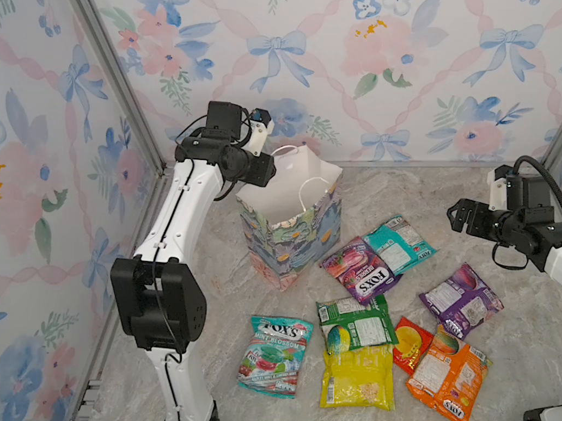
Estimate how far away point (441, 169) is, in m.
1.228
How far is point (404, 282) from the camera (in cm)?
98.6
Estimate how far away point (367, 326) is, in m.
0.878
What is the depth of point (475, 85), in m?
1.070
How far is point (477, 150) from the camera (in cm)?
124.1
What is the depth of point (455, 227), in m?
0.793
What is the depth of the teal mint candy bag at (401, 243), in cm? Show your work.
Real size ~ 15.1 cm
Endpoints: (385, 220), (417, 266)
Size in the image = sqrt((417 - 385)**2 + (266 - 220)**2) = 56 px
Focal length ~ 410 px
Depth = focal length * real size / size in the image = 410 * 15.1 / 56 = 110.6 cm
